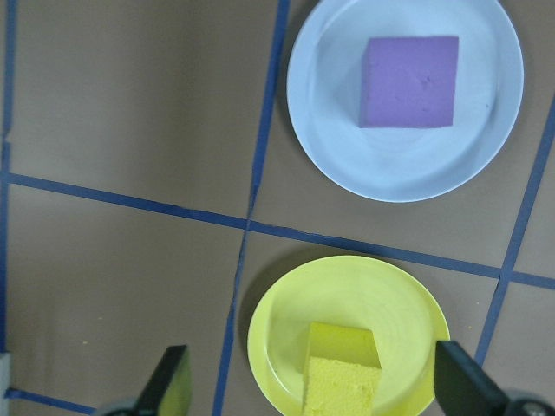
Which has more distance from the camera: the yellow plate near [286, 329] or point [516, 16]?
The yellow plate near [286, 329] is the farther one.
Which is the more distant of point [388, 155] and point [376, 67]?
Farther: point [388, 155]
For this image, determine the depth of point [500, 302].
Around 37.2 cm.
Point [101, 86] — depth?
36.3 cm or so.
